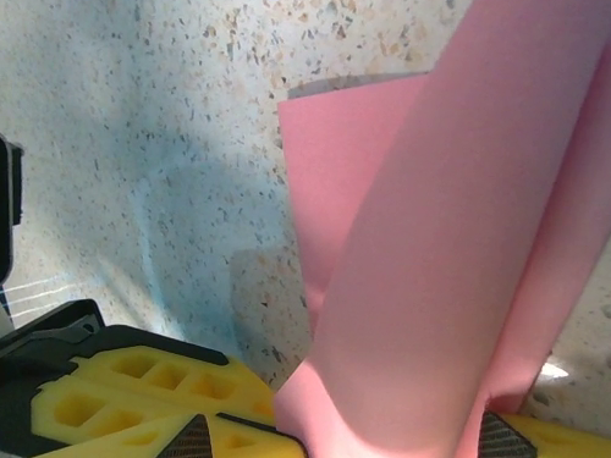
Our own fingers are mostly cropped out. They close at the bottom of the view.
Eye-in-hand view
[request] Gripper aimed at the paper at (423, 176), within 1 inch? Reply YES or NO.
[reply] NO
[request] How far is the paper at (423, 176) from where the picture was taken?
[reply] 3 inches
